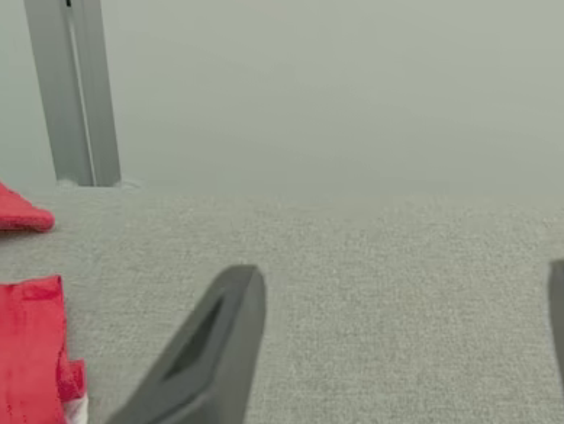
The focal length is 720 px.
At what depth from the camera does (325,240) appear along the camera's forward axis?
435mm

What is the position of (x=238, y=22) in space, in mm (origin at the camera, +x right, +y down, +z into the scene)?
(-42, -195, 759)

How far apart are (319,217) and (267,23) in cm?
35.0

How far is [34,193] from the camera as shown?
1.689 ft

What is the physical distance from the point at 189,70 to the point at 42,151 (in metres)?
0.195

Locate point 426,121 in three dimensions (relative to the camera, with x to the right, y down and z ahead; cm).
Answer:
(16.2, -10.0, 78.4)

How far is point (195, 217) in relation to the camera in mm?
468

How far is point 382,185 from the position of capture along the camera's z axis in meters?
0.824

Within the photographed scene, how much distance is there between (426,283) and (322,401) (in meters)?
0.113

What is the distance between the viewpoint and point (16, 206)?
1.466 ft

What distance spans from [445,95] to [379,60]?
0.270 ft

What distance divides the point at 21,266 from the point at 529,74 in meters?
0.561

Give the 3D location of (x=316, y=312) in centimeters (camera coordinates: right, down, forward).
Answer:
(1.8, 5.1, 36.0)

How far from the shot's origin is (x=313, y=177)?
829mm

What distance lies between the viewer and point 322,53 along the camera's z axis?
763 millimetres

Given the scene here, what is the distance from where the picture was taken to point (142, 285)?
1.260 feet

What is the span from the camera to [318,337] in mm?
342

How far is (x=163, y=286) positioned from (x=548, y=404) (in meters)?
0.201
